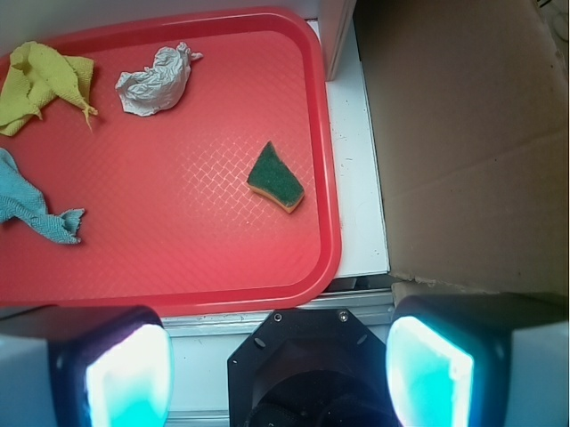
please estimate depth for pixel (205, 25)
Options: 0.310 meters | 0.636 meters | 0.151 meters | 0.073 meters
0.310 meters
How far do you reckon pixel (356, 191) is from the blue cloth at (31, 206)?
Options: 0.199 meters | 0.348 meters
0.348 meters
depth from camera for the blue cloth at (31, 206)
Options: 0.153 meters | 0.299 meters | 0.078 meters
0.299 meters
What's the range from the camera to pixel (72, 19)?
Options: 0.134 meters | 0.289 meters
0.289 meters
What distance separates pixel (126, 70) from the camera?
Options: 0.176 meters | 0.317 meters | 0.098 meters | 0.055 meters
0.317 meters
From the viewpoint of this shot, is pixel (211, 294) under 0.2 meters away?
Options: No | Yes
No
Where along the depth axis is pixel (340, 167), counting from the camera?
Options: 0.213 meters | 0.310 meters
0.310 meters
